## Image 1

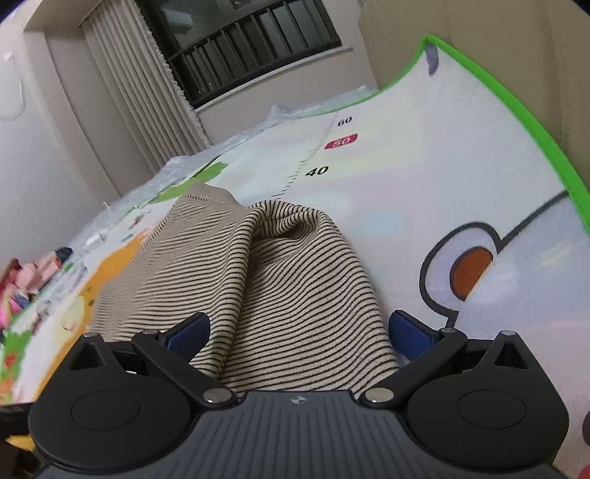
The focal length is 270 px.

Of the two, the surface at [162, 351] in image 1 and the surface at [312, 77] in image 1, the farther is the surface at [312, 77] in image 1.
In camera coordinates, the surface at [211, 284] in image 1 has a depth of 181 millimetres.
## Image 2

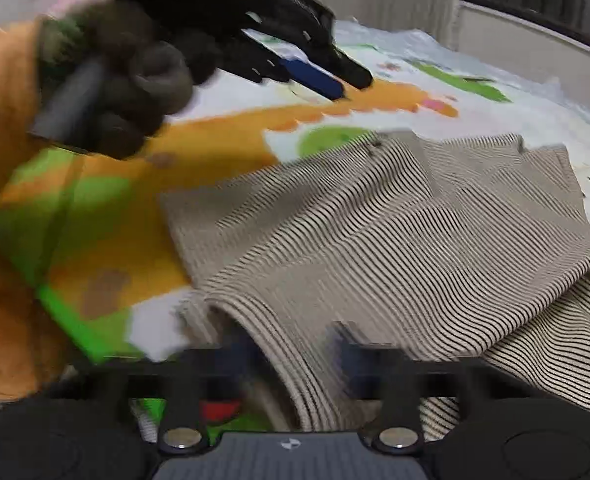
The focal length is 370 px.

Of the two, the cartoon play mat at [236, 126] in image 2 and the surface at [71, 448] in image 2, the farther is the cartoon play mat at [236, 126] in image 2.
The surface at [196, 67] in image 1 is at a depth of 1794 millimetres.
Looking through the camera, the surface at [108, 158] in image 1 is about 1753 millimetres away.
